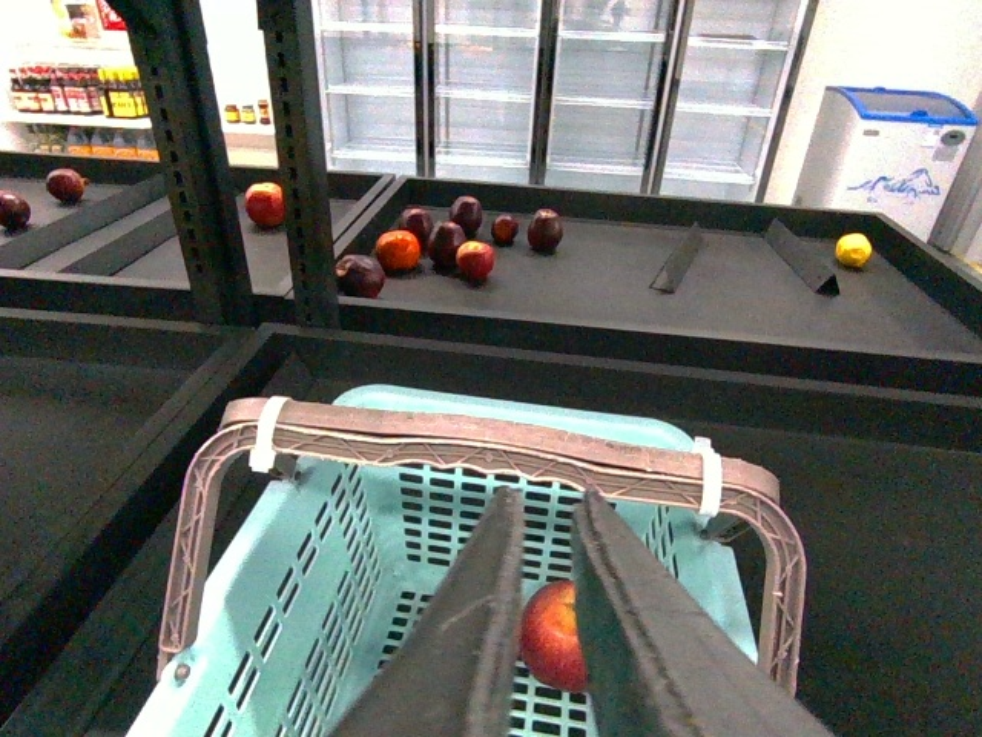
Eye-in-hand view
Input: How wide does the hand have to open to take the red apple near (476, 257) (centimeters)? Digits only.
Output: 7.5
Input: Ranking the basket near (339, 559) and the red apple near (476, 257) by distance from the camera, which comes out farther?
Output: red apple
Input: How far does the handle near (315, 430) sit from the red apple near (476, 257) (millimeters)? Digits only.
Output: 931
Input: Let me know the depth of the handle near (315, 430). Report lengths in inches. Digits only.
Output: 11.4
